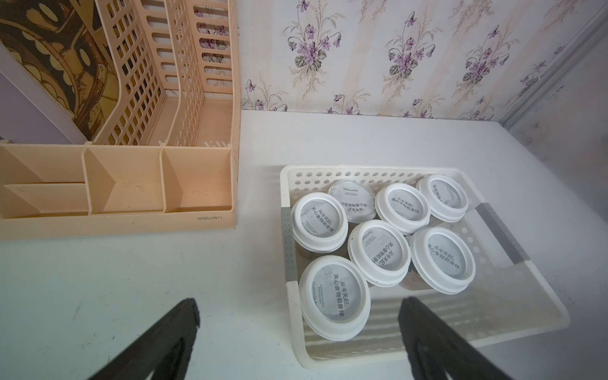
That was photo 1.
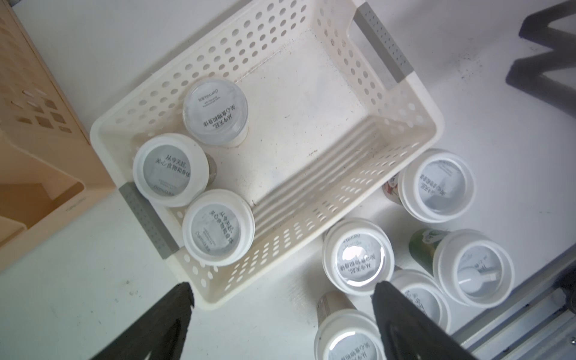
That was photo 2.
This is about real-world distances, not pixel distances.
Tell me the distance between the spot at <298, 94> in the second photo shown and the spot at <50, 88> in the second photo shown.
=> 33.4 cm
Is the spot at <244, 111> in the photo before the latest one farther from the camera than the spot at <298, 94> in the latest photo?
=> Yep
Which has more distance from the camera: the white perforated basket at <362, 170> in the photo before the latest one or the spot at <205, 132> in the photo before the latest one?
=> The spot at <205, 132> in the photo before the latest one
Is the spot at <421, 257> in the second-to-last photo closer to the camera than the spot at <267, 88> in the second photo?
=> Yep
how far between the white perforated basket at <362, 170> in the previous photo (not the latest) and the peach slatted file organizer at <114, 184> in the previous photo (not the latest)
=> 34.4 cm
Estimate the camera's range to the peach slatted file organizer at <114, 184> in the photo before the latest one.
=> 28.9 cm
